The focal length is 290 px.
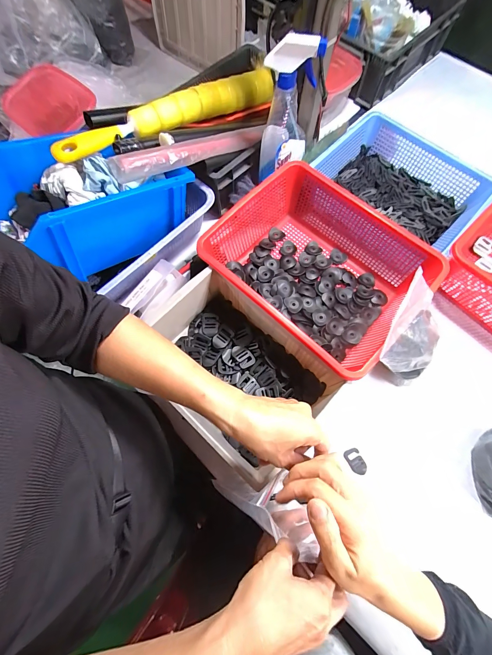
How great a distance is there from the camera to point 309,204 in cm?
58.8

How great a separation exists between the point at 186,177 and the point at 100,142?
150mm

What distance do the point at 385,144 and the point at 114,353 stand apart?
0.728m

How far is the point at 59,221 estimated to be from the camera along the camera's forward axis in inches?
15.45

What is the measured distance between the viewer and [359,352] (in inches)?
20.63

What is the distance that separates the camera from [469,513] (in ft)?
1.445

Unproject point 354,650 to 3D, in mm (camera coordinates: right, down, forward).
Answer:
(170, 507, 449)

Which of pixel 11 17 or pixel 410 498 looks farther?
pixel 11 17

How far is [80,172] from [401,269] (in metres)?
0.606

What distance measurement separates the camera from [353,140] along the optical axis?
0.615m

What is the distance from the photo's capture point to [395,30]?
0.636 m

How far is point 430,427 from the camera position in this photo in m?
0.495

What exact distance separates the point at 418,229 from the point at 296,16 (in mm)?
451

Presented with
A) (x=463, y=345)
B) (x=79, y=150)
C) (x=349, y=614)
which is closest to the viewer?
(x=349, y=614)

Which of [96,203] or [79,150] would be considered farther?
[79,150]

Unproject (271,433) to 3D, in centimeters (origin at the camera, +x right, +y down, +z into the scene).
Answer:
(2.4, 10.1, 27.2)

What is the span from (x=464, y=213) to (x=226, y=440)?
657mm

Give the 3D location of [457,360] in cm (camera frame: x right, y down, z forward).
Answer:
(40.6, 6.3, 54.9)

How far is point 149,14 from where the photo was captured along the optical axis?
922 mm

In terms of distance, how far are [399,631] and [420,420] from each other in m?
0.313

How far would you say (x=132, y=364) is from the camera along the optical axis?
11.22 inches

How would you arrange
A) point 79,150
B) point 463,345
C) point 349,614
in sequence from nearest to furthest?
point 349,614, point 79,150, point 463,345

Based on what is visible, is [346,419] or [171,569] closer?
[346,419]
